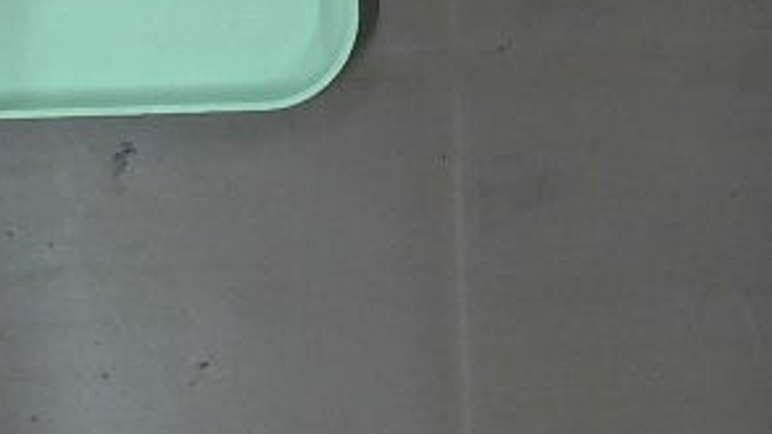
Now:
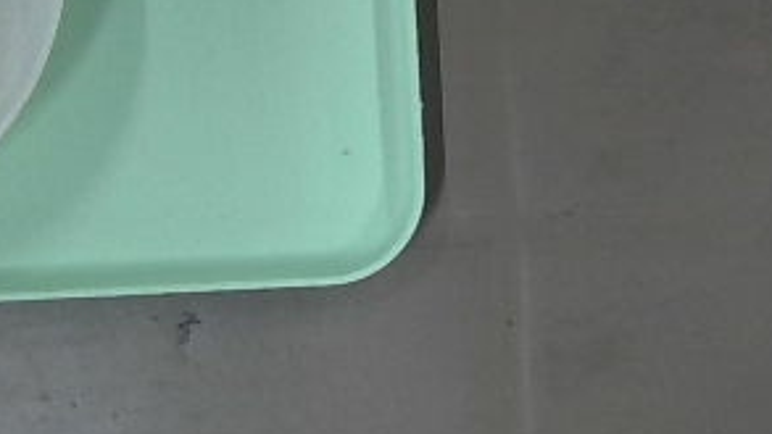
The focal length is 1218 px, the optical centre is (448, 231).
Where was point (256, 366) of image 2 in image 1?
[193, 197]
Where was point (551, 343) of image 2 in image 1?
[484, 178]
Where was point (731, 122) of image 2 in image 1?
out of view
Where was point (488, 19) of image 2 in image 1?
out of view
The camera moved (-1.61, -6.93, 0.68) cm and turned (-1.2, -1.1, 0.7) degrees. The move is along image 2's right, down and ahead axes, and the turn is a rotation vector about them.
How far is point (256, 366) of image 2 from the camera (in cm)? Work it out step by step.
Same point in image 1: (193, 197)
Lens distortion: small
With the camera's turn undone = (193, 197) rotated by (1.2, 1.1, -0.7) degrees = (217, 175)
Shift in y = 175 - 366 = -191 px
Pixels from centre = 175 - 231 = -56 px
Depth = (focal length * move down - pixels from centre * move ahead) / shift = (1218 * (-6.93) - (-56) * 0.68) / (-191) = (-8440.74 - (-38.08)) / (-191) = -8402.66 / (-191) = 44.0 cm
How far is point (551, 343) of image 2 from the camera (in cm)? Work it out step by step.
Same point in image 1: (484, 178)
Lens distortion: small
With the camera's turn undone = (484, 178) rotated by (1.2, 1.1, -0.7) degrees = (507, 152)
Shift in y = 152 - 343 = -191 px
Pixels from centre = 152 - 231 = -79 px
Depth = (focal length * move down - pixels from centre * move ahead) / shift = (1218 * (-6.93) - (-79) * 0.68) / (-191) = (-8440.74 - (-53.72)) / (-191) = -8387.02 / (-191) = 43.9 cm
